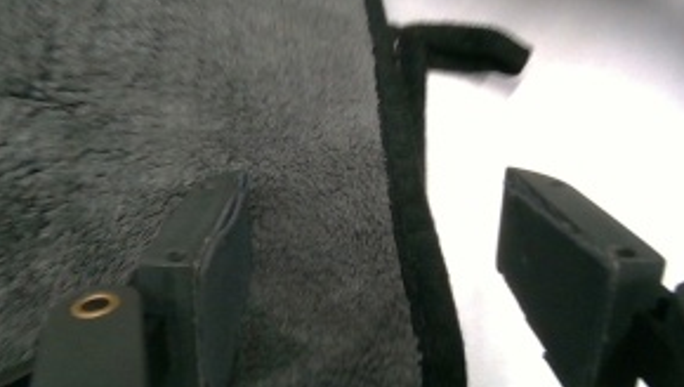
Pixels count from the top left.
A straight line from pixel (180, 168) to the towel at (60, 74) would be 0.04 m long.
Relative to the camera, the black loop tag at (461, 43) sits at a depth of 0.16 m.
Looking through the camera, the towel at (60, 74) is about 0.11 m away.
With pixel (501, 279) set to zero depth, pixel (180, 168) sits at -0.04 m.
